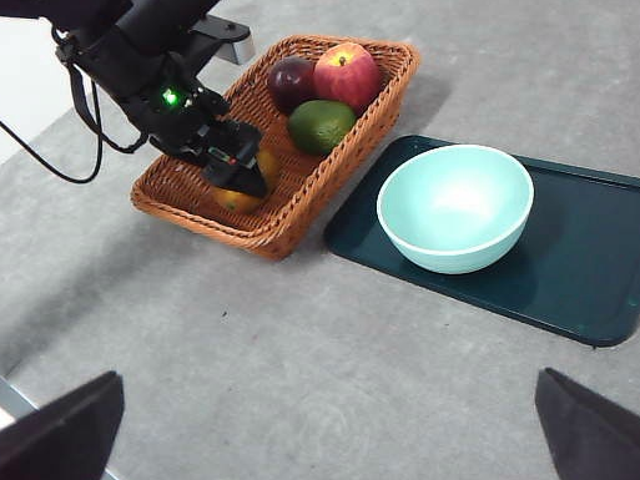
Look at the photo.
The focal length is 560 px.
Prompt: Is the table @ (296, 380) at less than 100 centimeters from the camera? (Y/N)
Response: Y.

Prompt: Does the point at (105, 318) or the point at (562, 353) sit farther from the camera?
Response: The point at (105, 318).

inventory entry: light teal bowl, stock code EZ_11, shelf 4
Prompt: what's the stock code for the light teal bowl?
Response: the stock code is EZ_11.

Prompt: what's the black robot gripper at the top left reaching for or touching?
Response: it's touching a yellow-orange fruit in the basket.

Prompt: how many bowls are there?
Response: just one

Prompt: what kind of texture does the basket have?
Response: a woven wicker texture

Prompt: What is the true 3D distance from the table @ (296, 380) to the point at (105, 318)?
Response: Approximately 21.5 centimeters.

